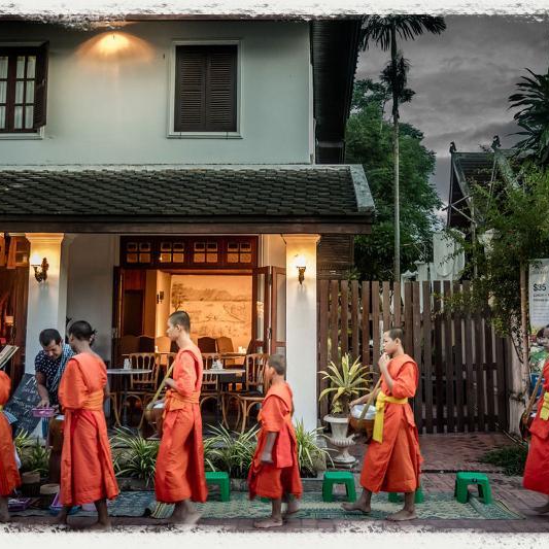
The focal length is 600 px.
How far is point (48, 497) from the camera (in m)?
6.05
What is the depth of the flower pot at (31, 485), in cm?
632.8
